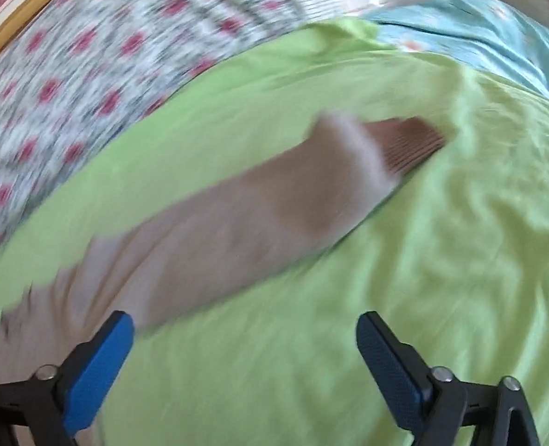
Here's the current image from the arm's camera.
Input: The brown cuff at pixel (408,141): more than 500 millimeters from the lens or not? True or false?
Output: False.
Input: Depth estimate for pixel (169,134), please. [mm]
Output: 438 millimeters.
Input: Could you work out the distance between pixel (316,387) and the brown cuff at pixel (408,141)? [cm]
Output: 20.3 centimeters.
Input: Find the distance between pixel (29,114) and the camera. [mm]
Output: 344 millimeters.
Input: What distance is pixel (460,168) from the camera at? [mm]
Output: 191 millimeters.
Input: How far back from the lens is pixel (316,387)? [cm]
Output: 15.2 centimeters.
